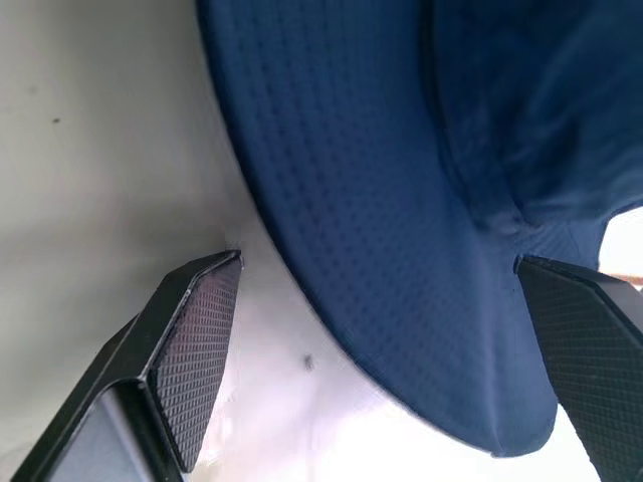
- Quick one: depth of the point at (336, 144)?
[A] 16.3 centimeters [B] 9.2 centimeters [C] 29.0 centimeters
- B
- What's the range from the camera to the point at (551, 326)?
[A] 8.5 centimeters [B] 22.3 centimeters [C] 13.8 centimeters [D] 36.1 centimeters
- A
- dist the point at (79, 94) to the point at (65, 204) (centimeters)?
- 2.2 centimeters
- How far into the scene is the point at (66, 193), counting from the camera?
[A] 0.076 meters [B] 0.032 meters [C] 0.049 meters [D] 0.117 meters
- A
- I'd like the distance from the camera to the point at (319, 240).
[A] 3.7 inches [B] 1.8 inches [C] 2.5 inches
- A
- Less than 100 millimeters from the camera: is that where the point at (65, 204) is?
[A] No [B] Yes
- B
